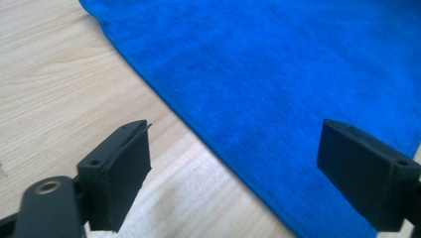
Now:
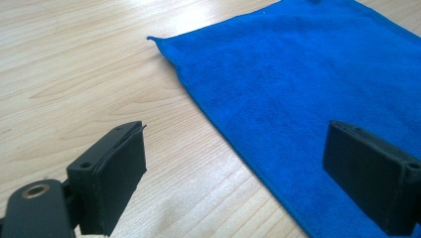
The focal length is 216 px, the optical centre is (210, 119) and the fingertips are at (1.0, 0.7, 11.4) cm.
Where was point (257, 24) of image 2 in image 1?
out of view
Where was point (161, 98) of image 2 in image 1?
[86, 56]
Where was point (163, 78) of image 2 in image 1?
[91, 37]
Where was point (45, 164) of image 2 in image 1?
out of view
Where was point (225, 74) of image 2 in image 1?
[158, 27]
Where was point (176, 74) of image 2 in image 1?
[101, 30]
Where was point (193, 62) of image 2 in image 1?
[123, 19]
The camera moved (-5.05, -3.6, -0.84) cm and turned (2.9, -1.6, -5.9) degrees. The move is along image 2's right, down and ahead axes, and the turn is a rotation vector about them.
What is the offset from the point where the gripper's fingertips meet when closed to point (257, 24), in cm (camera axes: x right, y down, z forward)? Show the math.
Same point in image 1: out of view, so can't triangulate
Depth: about 26.5 cm
Right of the camera = (x - centre x) * depth / focal length = (257 - 210) * 26.5 / 216 = 5.8 cm
Down from the camera = (y - centre y) * depth / focal length = (24 - 119) * 26.5 / 216 = -11.7 cm
Offset = (right, down, depth) - fingertips = (5.8, -11.7, 26.5) - (1.0, 0.7, 11.4) = (4.8, -12.4, 15.1) cm
Would closing now pinch that exact spot? no
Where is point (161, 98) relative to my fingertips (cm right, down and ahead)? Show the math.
Same point in image 1: (86, 56)
Lens distortion: small
Corrected for the turn = (86, 56) rotated by (-2.9, 1.6, 5.9) degrees = (102, 57)
Parallax in x = 102 - 161 = -59 px
Pixels from centre = 102 - 210 = -108 px
Depth = (focal length * move right - pixels from centre * move ahead) / parallax = (216 * (-5.05) - (-108) * (-0.84)) / (-59) = (-1090.8 - 90.72) / (-59) = -1181.52 / (-59) = 20.0 cm
Right of the camera = (x - centre x) * depth / focal length = (161 - 210) * 20.0 / 216 = -4.5 cm
Down from the camera = (y - centre y) * depth / focal length = (98 - 119) * 20.0 / 216 = -1.9 cm
Offset = (right, down, depth) - fingertips = (-4.5, -1.9, 20.0) - (1.0, 0.7, 11.4) = (-5.5, -2.6, 8.6) cm
Would closing now pinch that exact spot? no
